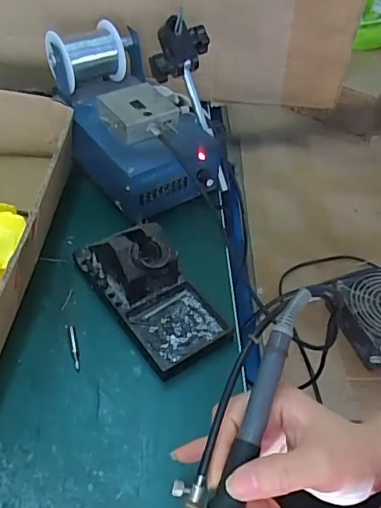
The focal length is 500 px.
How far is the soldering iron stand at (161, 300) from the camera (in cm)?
43.9
